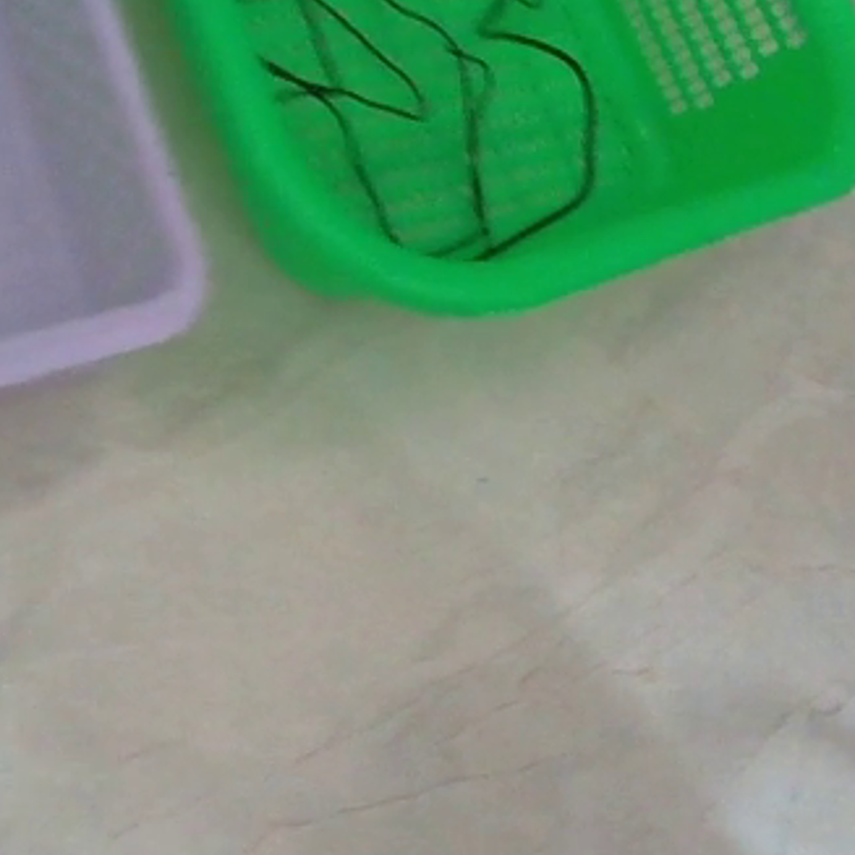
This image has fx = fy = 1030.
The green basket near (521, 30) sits 38.6 centimeters from the gripper's fingertips.
